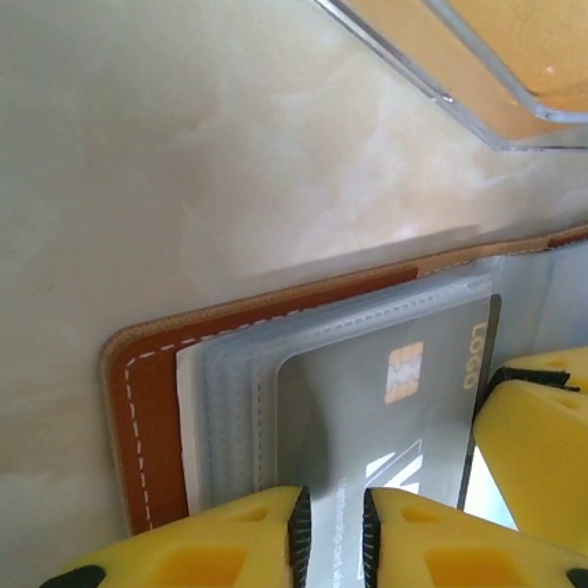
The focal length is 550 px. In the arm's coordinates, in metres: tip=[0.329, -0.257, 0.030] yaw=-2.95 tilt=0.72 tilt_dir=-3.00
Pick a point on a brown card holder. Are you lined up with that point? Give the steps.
Brown card holder: pixel (137, 363)
Spot straight below the gripper: (322, 501)
Gap right in the picture: about -0.025 m
Gap up in the picture: about 0.035 m
Picture right, in the arm's axes = (cos(yaw), sin(yaw)) = (cos(-2.95), sin(-2.95)) = (-0.982, -0.190)
Picture up, in the arm's axes = (-sin(yaw), cos(yaw)) = (0.190, -0.982)
Move = gap right * picture right + gap up * picture up = -0.025 * (-0.982, -0.190) + 0.035 * (0.190, -0.982) = (0.031, -0.030) m
Goal = tip + move = (0.329, -0.257) + (0.031, -0.030) = (0.360, -0.287) m
Length of the move = sqrt(0.031^2 + (-0.030)^2) = 0.043 m
Lined up (within 0.02 m)? 0.043 >= 0.02, so no
